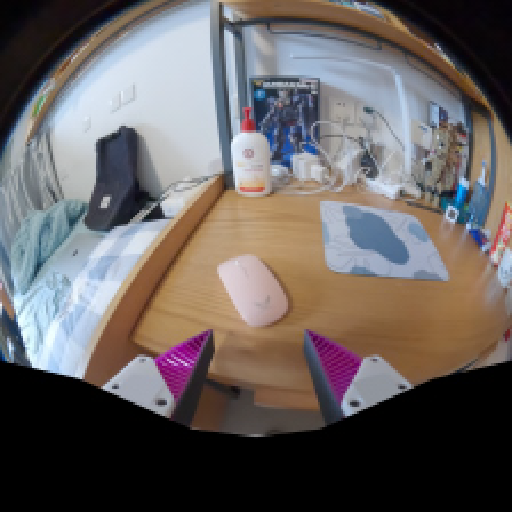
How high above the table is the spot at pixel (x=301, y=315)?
0.0 cm

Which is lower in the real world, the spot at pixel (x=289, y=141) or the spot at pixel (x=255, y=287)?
the spot at pixel (x=255, y=287)

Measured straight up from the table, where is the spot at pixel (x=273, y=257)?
0.0 cm

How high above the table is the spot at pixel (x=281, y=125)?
14.9 cm

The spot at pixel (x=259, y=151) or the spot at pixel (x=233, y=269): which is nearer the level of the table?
the spot at pixel (x=233, y=269)

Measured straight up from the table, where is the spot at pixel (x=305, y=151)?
6.9 cm

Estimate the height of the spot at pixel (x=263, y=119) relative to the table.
16.8 cm

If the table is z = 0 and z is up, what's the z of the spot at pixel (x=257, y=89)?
26.8 cm

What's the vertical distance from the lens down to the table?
21.3 cm

